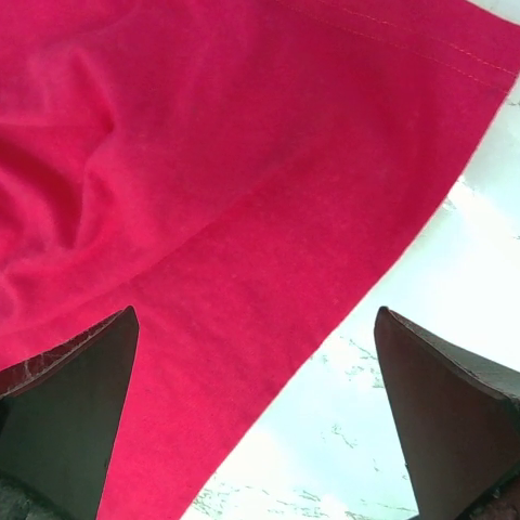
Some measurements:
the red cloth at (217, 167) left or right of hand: left
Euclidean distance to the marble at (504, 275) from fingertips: 11.8 cm
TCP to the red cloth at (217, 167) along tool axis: 8.1 cm
